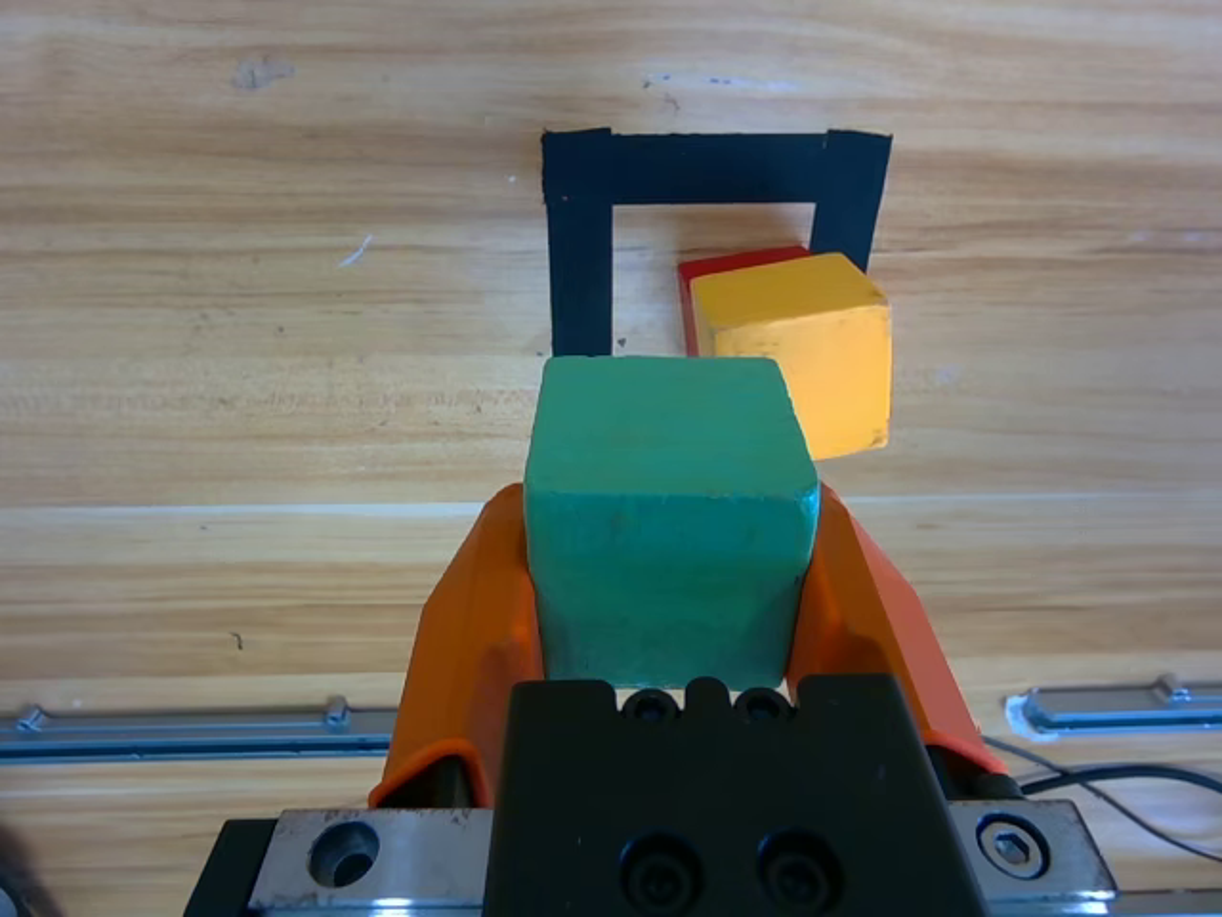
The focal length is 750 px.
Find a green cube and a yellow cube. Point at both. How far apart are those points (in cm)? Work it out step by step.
Green cube: pixel (661, 516), depth ≈ 10.7 cm
Yellow cube: pixel (799, 350), depth ≈ 16.9 cm
Gap in the image plane ≈ 4.8 cm
Depth gap = 16.9 - 10.7 = 6.2 cm
Distance = sqrt(gap in the image plane^2 + depth gap^2) = sqrt(4.8^2 + 6.2^2) = 7.8 cm
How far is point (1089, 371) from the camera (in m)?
0.26
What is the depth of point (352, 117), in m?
0.21
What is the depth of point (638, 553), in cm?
11.1
